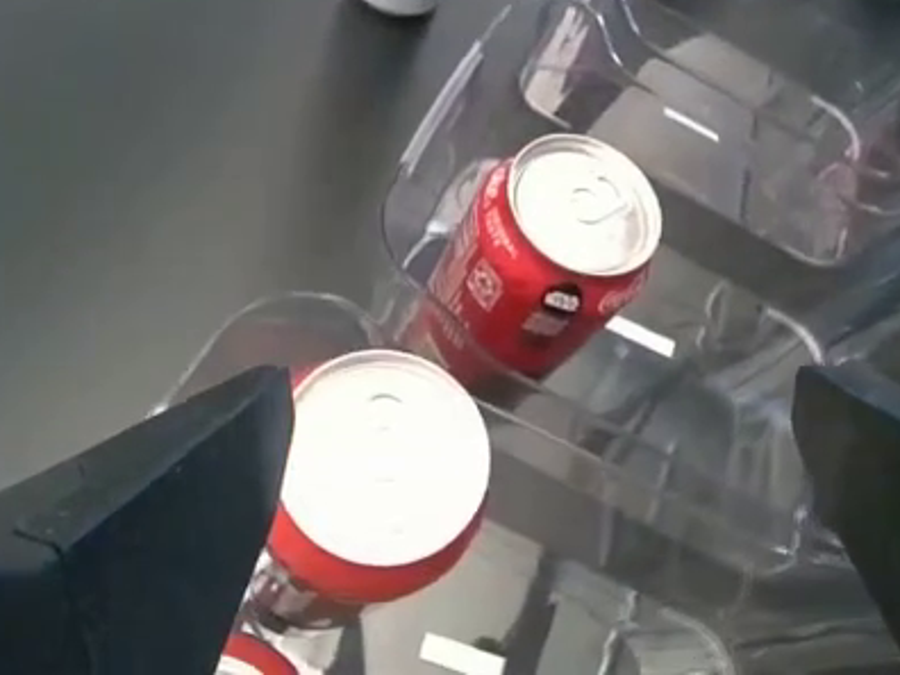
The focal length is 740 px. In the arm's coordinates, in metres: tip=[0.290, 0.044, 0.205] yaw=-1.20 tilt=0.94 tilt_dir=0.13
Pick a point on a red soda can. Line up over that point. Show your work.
Red soda can: pixel (539, 273)
Spot straight below the gripper: (416, 527)
Offset right in the image ~ 0.037 m
Offset up in the image ~ 0.080 m
Image right, in the arm's axes = (cos(yaw), sin(yaw)) = (cos(-1.20), sin(-1.20)) = (0.362, -0.932)
Image up, in the arm's axes = (-sin(yaw), cos(yaw)) = (0.932, 0.362)
Move = offset right * image right + offset up * image up = 0.037 * (0.362, -0.932) + 0.080 * (0.932, 0.362) = (0.088, -0.006) m
Target = tip + move = (0.290, 0.044) + (0.088, -0.006) = (0.378, 0.038) m
Length of the move = sqrt(0.088**2 + (-0.006)**2) = 0.088 m
Lined up before the move (within 0.02 m)? 0.088 >= 0.02, so no
